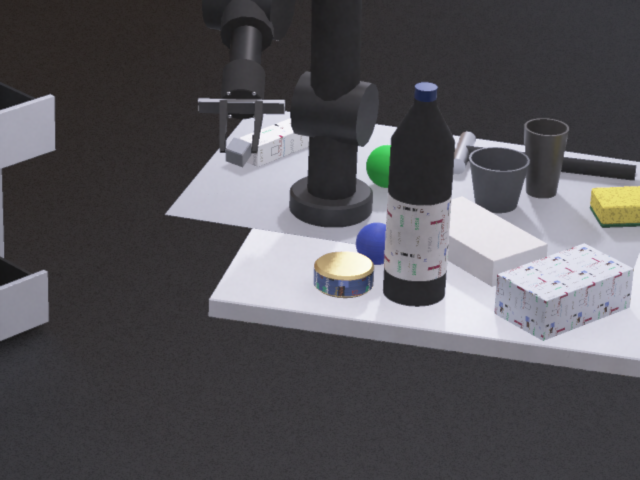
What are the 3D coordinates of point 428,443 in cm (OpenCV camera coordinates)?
(21.1, 39.6, 441.0)

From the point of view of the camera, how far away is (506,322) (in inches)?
122.28

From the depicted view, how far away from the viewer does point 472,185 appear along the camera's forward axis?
138.06 inches

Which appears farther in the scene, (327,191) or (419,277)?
(327,191)

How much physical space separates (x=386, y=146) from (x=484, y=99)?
8.418 ft

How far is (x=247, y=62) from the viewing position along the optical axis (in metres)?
3.070

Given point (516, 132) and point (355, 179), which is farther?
point (516, 132)

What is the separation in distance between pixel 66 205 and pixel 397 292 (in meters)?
2.300

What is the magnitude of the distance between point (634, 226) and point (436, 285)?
0.410 m

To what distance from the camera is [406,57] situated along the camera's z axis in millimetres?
6251

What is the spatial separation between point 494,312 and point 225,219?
47.0 centimetres

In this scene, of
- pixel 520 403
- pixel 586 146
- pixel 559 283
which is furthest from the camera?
pixel 586 146

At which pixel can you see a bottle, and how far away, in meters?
[419, 204], 3.069 meters

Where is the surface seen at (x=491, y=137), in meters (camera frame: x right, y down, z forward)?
(0.437, -0.261, 5.771)

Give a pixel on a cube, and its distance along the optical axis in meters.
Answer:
[238, 152], 2.982 meters

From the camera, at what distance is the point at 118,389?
4.557m

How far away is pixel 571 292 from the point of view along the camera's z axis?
3061 mm

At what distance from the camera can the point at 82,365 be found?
4.640 meters

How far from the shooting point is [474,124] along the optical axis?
19.172ft
